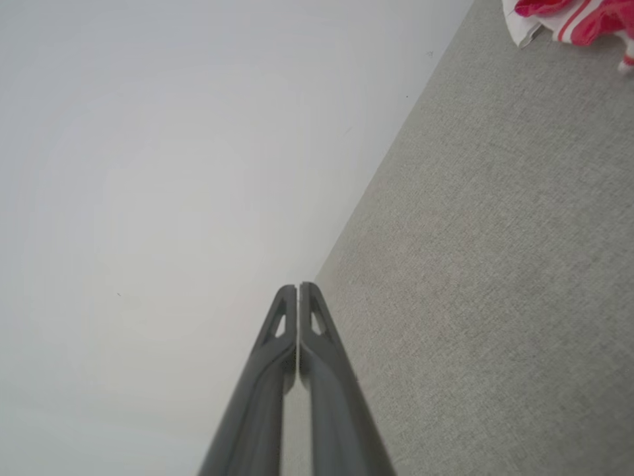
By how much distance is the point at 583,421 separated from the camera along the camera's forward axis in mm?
141

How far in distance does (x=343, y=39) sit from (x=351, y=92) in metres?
0.078

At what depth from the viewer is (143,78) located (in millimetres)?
497

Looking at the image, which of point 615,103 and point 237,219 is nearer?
point 615,103

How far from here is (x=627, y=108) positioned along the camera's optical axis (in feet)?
0.532

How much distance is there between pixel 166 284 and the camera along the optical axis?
70.6cm

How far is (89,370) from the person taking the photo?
815 millimetres

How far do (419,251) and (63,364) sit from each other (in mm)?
898

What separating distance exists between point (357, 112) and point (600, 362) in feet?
1.650

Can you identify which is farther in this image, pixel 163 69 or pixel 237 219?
pixel 237 219

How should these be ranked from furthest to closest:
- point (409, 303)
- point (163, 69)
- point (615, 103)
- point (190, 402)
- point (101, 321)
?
point (190, 402) > point (101, 321) > point (163, 69) > point (409, 303) > point (615, 103)

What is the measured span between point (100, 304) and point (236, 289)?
32.0 cm

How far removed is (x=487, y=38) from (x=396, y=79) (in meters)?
0.261

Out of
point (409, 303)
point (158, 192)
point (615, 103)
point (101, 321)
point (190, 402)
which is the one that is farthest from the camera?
point (190, 402)

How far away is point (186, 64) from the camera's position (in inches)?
19.71

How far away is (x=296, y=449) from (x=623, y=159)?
368 mm

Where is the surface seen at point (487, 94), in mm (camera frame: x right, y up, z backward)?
(133, 112, -264)

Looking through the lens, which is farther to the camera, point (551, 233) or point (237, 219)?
point (237, 219)

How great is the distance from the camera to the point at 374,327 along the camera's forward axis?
0.289 metres

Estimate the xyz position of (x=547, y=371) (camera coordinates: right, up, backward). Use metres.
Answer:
(0.107, -0.062, -0.158)

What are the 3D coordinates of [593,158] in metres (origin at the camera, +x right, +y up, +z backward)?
(0.137, 0.039, -0.169)

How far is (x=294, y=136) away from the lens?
577 millimetres

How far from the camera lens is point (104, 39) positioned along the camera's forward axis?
0.456m
